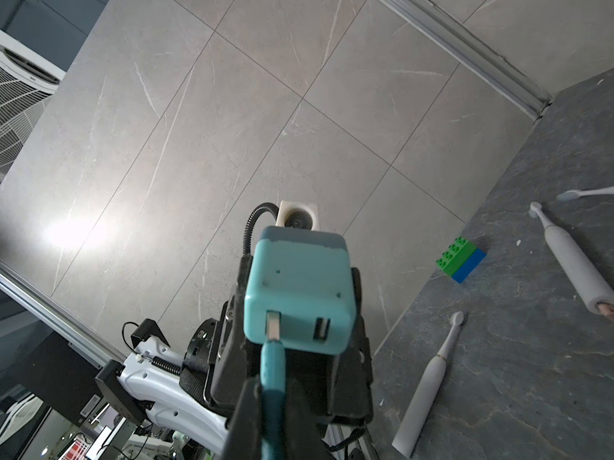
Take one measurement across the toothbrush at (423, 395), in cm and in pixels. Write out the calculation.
Real span ~ 20.8 cm
Opposite edges: (400, 452), (459, 311)
Apparent span = sqrt((459 - 400)**2 + (452 - 311)**2) = 153 px
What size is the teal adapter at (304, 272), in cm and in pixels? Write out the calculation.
Real span ~ 4.6 cm
Opposite edges: (294, 349), (311, 230)
Apparent span = sqrt((311 - 294)**2 + (349 - 230)**2) = 120 px
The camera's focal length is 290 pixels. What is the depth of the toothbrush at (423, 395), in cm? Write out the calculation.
Distance = focal length * real span / apparent span = 290 * 20.8 / 153 = 39.4 cm
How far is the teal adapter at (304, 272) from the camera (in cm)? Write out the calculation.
Distance = focal length * real span / apparent span = 290 * 4.6 / 120 = 11.1 cm
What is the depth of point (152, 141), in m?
0.689
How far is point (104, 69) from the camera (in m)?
0.685
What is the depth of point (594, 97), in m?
0.483
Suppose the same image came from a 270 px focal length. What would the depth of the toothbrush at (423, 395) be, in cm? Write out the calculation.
Distance = focal length * real span / apparent span = 270 * 20.8 / 153 = 36.7 cm
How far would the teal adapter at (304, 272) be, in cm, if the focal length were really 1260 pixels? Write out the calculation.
Distance = focal length * real span / apparent span = 1260 * 4.6 / 120 = 48.3 cm
